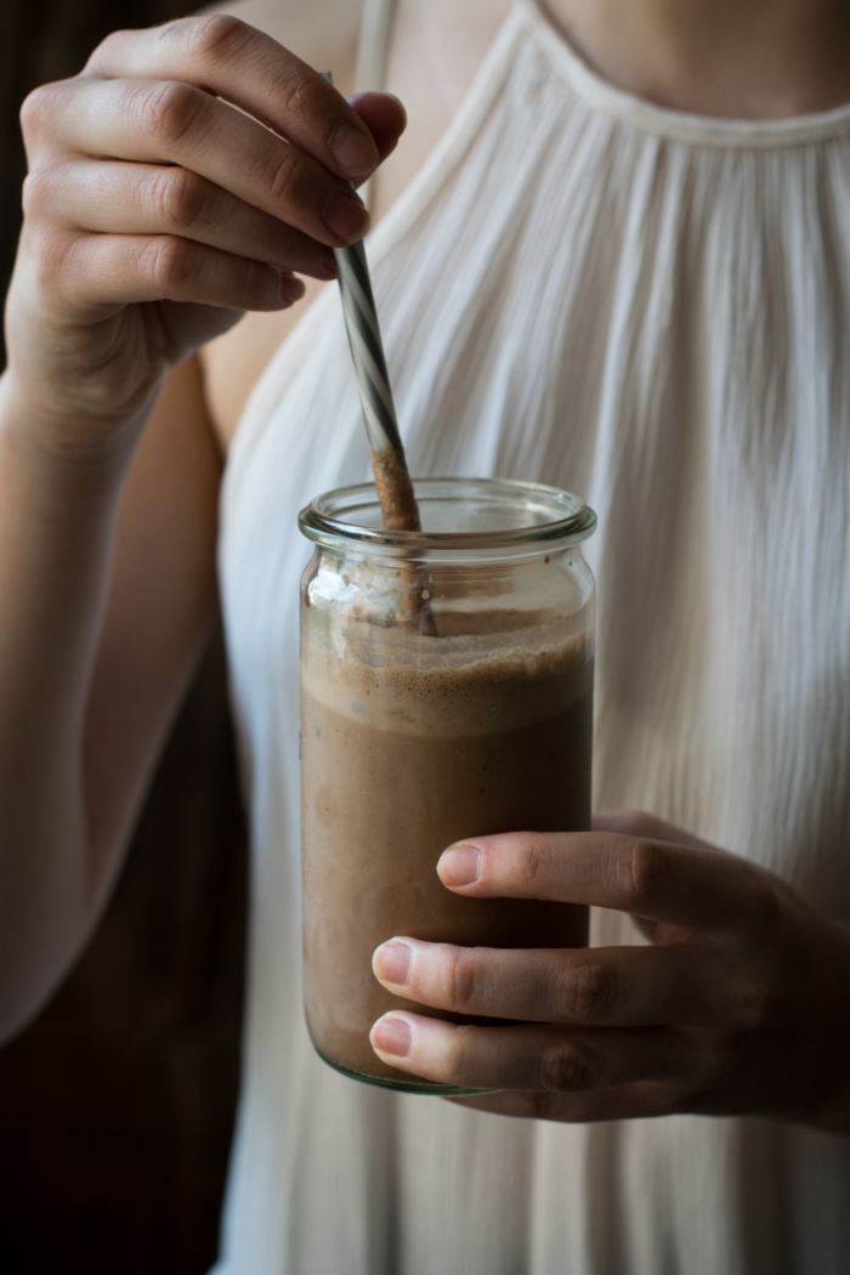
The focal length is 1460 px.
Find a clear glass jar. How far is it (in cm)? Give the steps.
Location: (432, 729)
Edge pixels: (366, 1080), (483, 483)
Span in the image = √((483 − 366)² + (1080 − 483)²) = 608 px
True span ≈ 13.7 cm
Depth = focal length × true span ÷ span in the image = 1460 × 13.7 ÷ 608 = 32.9 cm
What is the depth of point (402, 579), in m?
0.326
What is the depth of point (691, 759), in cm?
45.2
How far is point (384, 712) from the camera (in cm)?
32.2
